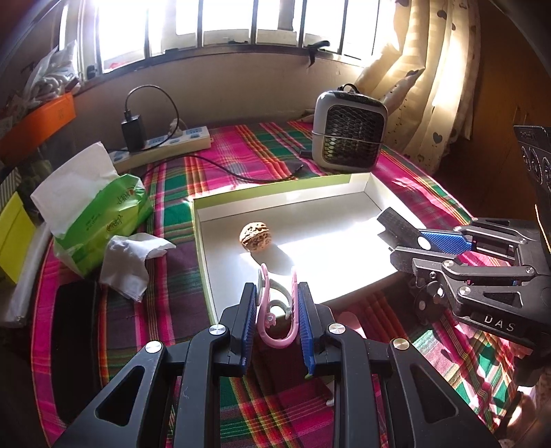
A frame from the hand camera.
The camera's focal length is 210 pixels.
Operator: Tell me the distance from the viewpoint to the spot at x=245, y=123. I need it in cm. Leave out the unit.
Robot: 48.7
Operator: Distance of the spot at x=239, y=254 from the lens in cm? Leave out the unit.
Robot: 20.9
Operator: Give the depth of the spot at x=323, y=213 relative to the camera. I need it in cm. Leave out the unit.
Robot: 25.7
Operator: Straight-line distance, the spot at x=339, y=291 to the spot at x=239, y=254 in cm? Leave out the unit.
Robot: 10.3
Operator: At what distance from the camera does the spot at x=339, y=291 appear in cm? Leave out the unit.
Robot: 18.7
Operator: If you measured from the camera, would the spot at x=300, y=132 or the spot at x=431, y=107 be closer?
Robot: spot at x=300, y=132
Operator: Estimate the distance from the camera to the spot at x=198, y=351. I need it in cm. Leave out the unit.
Robot: 6.3
Operator: Measure how far the spot at x=198, y=351 and the spot at x=245, y=123 are from each other. I need it in cm. Leave out the unit.
Robot: 53.7
